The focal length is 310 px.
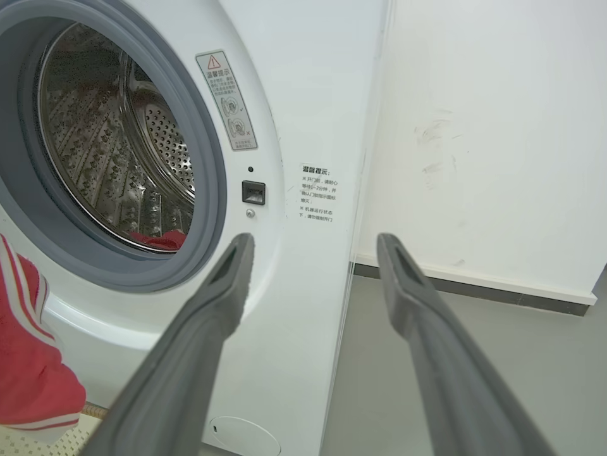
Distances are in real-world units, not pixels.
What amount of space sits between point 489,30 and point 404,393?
808 mm

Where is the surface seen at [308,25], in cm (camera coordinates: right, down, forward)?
(0.4, -14.0, 21.1)

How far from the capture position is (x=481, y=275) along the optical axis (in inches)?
35.25

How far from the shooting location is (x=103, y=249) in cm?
46.1

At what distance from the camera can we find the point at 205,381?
69 mm

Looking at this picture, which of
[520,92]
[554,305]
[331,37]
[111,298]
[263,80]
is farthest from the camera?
[554,305]

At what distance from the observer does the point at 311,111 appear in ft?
0.77

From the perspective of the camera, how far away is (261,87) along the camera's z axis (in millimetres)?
242

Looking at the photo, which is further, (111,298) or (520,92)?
(520,92)

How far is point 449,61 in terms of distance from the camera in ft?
2.31

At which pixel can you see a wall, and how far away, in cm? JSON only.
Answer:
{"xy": [507, 126], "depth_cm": 72.7}

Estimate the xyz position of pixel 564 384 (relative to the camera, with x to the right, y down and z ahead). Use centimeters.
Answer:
(59.2, 35.5, 66.9)

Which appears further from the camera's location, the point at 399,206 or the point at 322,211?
the point at 399,206

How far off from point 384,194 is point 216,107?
2.244 feet

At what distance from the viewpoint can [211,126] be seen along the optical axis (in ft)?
0.93

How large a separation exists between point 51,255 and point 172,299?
188 millimetres

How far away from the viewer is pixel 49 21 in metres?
0.32

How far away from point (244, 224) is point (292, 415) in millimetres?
277
